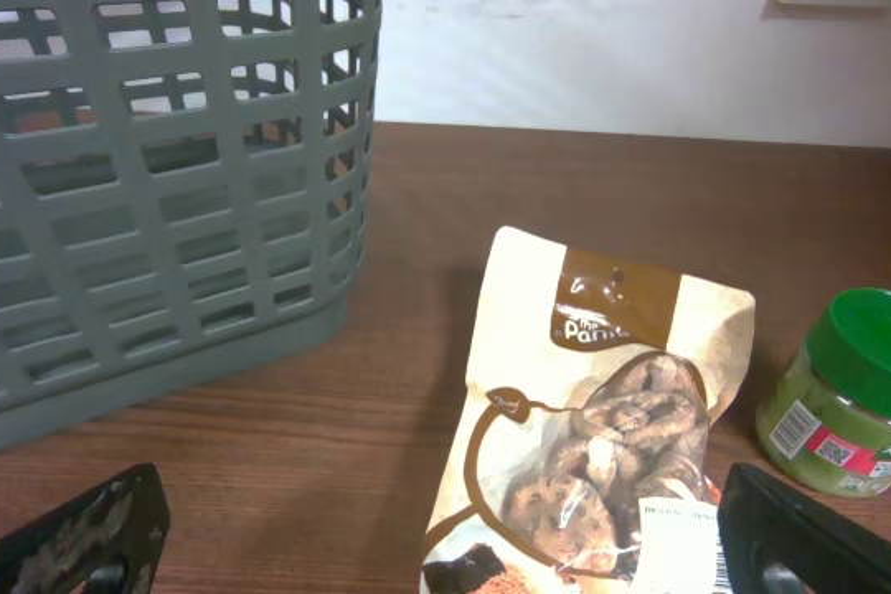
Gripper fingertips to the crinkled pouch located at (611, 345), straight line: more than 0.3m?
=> No.
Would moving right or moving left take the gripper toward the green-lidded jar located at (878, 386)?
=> right
